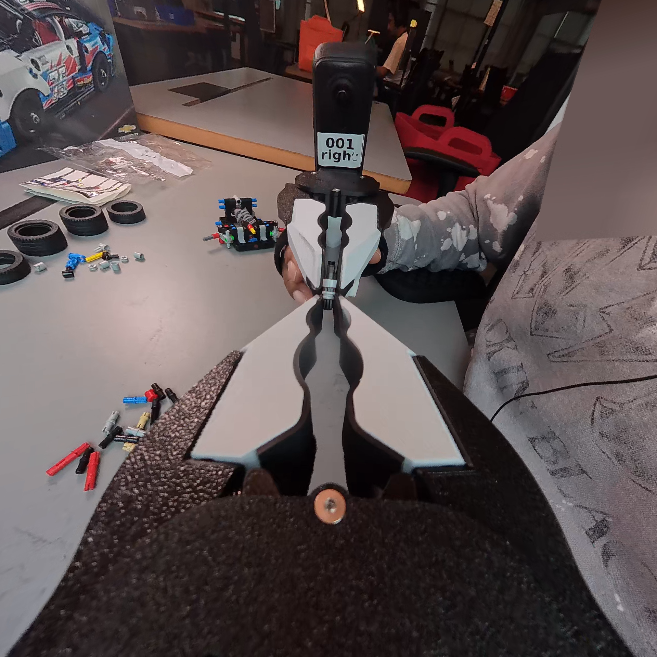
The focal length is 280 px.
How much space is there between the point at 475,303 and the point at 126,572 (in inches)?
18.21

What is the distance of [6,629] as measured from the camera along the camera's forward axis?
0.137 meters

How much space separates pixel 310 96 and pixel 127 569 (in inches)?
58.87

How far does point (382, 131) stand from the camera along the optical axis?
37.23 inches

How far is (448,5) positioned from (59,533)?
679.2cm

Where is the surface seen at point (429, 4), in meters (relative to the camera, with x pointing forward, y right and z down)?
(4.234, 1.553, -4.975)

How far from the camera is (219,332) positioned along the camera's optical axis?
28.7cm

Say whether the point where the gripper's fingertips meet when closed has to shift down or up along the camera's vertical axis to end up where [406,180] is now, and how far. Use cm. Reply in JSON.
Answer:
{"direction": "up", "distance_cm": 32.5}

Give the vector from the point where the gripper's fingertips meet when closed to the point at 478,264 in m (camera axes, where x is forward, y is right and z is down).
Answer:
(0.260, 0.224, -0.082)

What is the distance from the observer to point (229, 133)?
24.44 inches

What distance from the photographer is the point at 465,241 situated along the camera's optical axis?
380 mm

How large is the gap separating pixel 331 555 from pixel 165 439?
47 mm

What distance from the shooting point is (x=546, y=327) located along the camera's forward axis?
0.717 ft

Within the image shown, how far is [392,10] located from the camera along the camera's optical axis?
3.836 m

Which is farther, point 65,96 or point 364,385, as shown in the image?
point 65,96

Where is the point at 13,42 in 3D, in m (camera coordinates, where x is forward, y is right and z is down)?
(0.371, -0.423, -0.384)

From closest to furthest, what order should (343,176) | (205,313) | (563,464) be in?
(563,464)
(343,176)
(205,313)

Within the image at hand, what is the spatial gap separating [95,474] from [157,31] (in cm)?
381.7

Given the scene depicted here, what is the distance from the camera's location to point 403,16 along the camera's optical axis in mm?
3867

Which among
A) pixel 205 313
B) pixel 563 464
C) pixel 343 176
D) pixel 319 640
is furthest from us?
pixel 205 313

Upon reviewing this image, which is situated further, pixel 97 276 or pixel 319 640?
pixel 97 276

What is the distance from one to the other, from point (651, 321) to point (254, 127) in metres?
0.819

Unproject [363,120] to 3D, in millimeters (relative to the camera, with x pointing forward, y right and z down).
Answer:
(217, 28, -164)

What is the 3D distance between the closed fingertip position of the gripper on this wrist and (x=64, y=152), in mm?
589

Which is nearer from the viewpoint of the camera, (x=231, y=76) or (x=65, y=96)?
(x=65, y=96)

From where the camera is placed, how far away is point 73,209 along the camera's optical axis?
0.348 m

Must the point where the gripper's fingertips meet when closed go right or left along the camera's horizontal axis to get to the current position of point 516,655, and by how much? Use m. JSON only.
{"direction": "right", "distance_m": 0.025}
